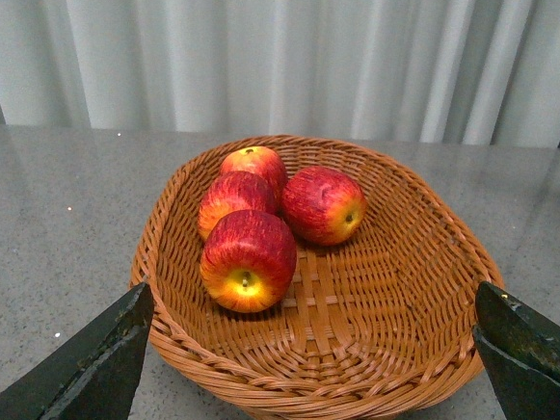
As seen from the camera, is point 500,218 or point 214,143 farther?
point 214,143

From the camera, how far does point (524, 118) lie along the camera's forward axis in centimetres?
64.9

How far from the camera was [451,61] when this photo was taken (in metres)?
0.595

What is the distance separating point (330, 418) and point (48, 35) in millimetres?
716

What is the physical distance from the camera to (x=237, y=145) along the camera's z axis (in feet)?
1.393

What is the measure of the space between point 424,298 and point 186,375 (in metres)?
0.183

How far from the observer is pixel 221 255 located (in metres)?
0.244

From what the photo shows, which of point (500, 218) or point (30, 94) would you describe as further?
point (30, 94)

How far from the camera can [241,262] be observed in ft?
0.799

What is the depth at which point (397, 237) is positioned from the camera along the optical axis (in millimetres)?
350

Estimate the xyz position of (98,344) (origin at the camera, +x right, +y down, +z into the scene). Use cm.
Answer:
(-3.5, 2.6, 7.4)

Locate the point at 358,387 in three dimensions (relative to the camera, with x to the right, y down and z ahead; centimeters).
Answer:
(3.4, 7.8, 16.8)

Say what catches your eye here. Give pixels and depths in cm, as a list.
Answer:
- wicker basket (398,357): 24.8 cm

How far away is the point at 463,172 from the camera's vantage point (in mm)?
551

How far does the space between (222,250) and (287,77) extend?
1.453 ft

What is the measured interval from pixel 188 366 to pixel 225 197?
15.2 cm

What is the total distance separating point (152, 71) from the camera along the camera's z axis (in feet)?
2.110
